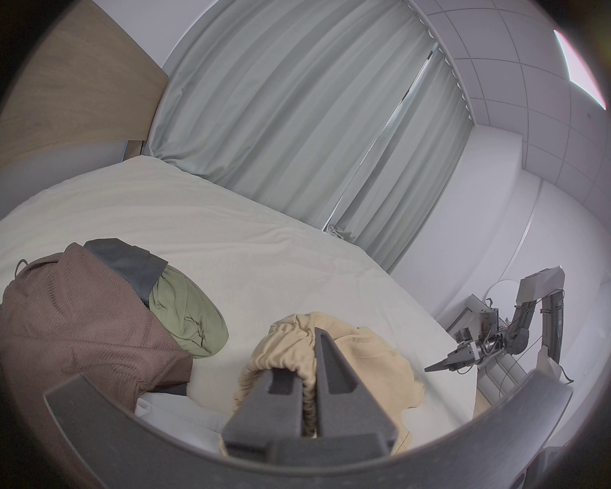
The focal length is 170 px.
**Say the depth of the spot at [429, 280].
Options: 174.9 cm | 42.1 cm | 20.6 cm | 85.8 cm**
174.9 cm

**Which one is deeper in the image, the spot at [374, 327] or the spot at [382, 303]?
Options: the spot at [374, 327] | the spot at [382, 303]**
the spot at [382, 303]

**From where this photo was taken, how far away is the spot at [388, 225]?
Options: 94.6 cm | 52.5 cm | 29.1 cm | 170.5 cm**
170.5 cm

